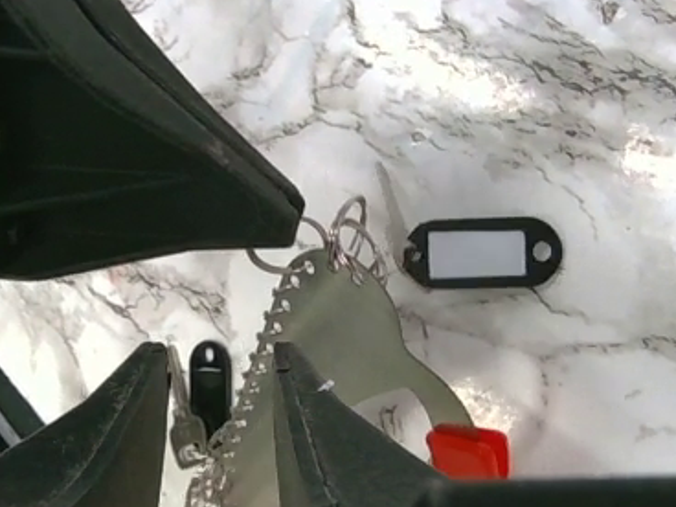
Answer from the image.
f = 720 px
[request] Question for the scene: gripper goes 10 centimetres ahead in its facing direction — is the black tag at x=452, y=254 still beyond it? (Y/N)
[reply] N.
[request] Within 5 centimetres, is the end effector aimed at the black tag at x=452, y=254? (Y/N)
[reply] N.
